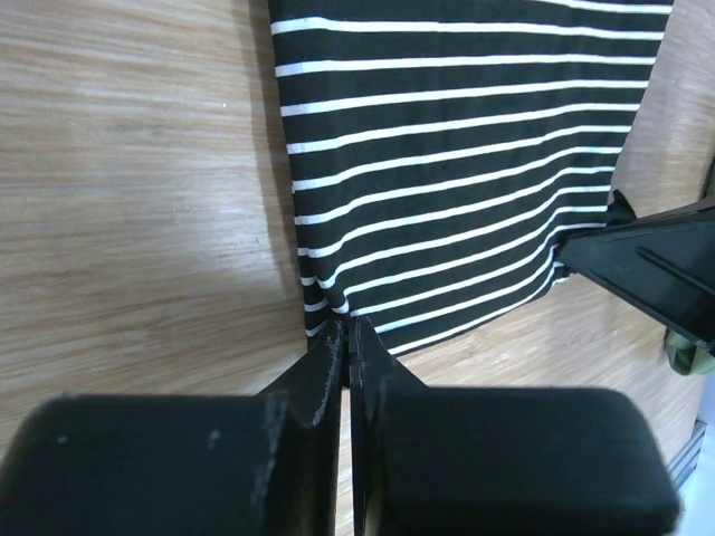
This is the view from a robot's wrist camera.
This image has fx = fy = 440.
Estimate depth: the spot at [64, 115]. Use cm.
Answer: 9.4cm or so.
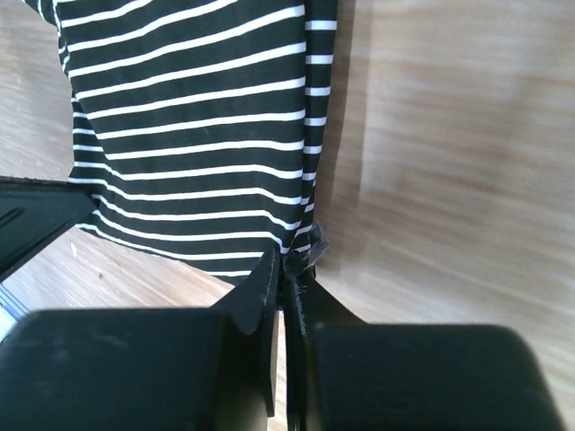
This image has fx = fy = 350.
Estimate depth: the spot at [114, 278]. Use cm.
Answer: 30.9cm or so.
